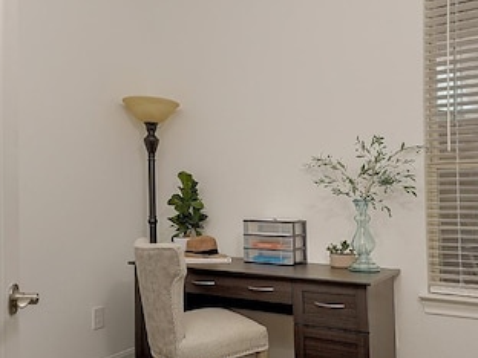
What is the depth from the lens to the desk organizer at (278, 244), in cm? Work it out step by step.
Edges: (243, 242), (306, 242)
True size across the view ≈ 38.3 cm
Size in the image = 306 - 243 = 63 px
Focal length ≈ 510 px
Depth = focal length * true size / size in the image = 510 * 38.3 / 63 = 310.0 cm
